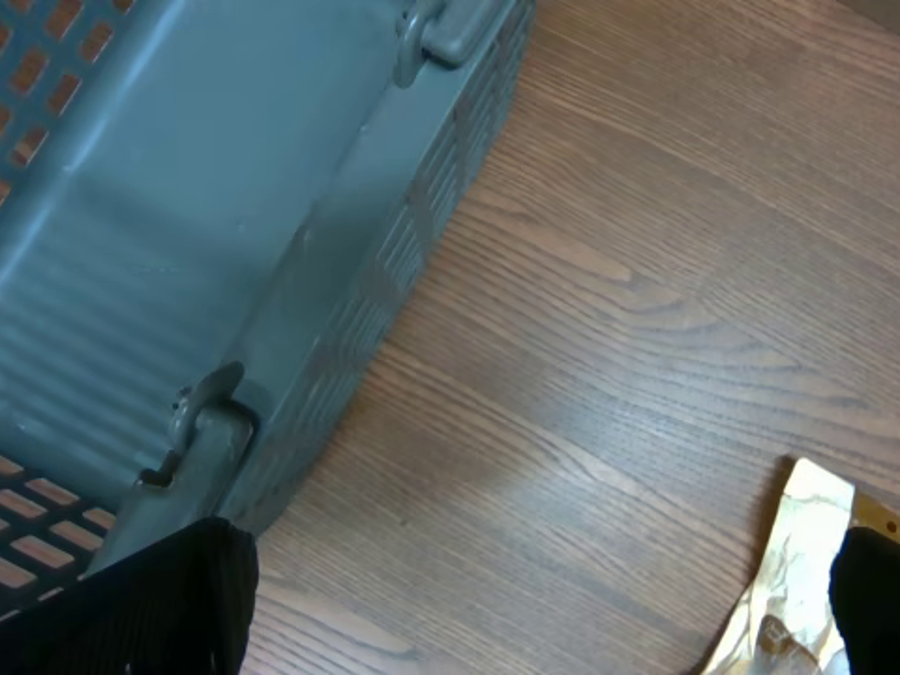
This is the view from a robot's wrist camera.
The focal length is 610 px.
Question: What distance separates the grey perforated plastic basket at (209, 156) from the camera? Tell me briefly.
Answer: Looks like 40.1 centimeters.

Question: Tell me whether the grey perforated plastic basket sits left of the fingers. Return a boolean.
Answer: true

